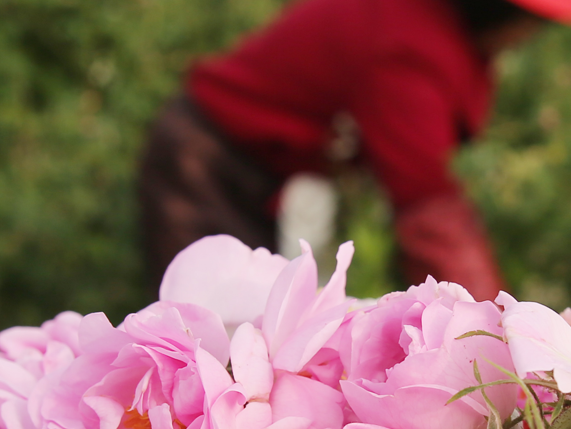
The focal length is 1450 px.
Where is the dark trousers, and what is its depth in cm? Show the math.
Position in the image: (199, 189)
Edges: (159, 113), (251, 247)
Size in the image = √((251 - 159)² + (247 - 113)²) = 163 px
True size ≈ 33.1 cm
Depth = focal length · true size / size in the image = 1450 · 33.1 / 163 = 294.4 cm
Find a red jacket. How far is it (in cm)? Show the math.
Position in the image: (383, 93)
Edges: (282, 14), (500, 284)
Size in the image = √((500 - 282)² + (284 - 14)²) = 347 px
True size ≈ 66.2 cm
Depth = focal length · true size / size in the image = 1450 · 66.2 / 347 = 276.6 cm
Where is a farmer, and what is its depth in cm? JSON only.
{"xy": [374, 86], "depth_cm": 274.6}
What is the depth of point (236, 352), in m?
1.324
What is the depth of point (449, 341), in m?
1.301
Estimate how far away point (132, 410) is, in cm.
136.4
